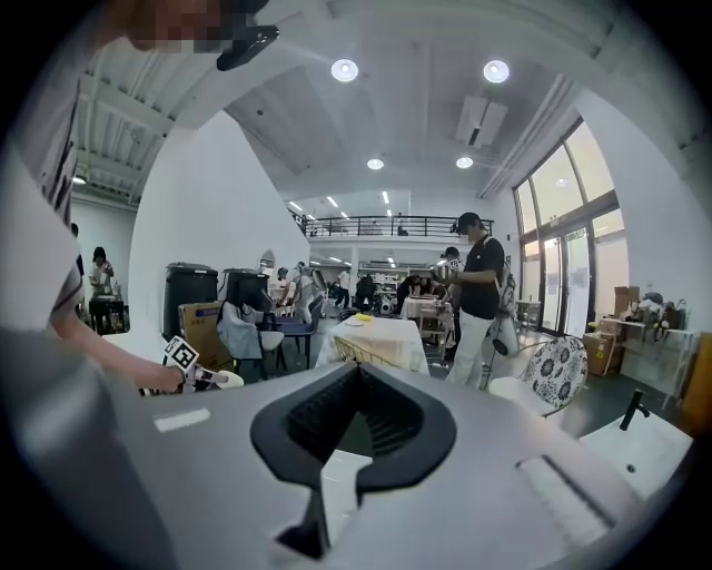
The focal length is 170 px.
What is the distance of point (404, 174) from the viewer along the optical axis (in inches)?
223.84

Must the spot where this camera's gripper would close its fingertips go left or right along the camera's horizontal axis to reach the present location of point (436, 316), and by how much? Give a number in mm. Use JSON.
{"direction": "right", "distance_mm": 1235}

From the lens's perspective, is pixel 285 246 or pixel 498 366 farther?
pixel 285 246

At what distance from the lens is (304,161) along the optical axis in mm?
5683

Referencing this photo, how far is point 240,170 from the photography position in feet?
7.109

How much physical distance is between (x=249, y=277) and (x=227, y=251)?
0.684 meters

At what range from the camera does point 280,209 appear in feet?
11.248

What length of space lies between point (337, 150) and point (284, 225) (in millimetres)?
3887

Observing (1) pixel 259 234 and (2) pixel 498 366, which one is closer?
(2) pixel 498 366

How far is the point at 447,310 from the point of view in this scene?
2.491 m

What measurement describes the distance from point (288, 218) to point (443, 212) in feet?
17.594

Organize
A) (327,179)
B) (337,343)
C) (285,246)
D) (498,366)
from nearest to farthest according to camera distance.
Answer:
(337,343) → (498,366) → (285,246) → (327,179)

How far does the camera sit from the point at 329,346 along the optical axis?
110.0 centimetres

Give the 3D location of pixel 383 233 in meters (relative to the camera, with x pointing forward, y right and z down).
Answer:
(6.344, 0.873, -1.880)

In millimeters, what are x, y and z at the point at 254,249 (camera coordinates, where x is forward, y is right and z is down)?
(2769, -1963, -585)

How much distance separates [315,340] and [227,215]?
2.439m

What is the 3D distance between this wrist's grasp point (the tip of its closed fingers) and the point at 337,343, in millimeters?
1045

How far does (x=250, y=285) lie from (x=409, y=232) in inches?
218.30

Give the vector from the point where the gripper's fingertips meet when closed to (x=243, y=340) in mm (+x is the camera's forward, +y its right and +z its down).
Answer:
(984, -889, 393)

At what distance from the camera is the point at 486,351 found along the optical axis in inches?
90.91

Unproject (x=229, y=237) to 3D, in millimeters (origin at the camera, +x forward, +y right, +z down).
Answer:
(2186, -2039, -685)

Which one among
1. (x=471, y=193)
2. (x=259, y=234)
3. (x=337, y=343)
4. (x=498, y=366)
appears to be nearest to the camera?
(x=337, y=343)

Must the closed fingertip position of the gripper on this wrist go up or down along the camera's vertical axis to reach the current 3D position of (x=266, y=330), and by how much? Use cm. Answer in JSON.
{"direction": "down", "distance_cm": 44.9}

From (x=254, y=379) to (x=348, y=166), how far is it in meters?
7.064

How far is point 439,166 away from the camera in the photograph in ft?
16.747

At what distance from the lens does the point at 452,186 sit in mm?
5518
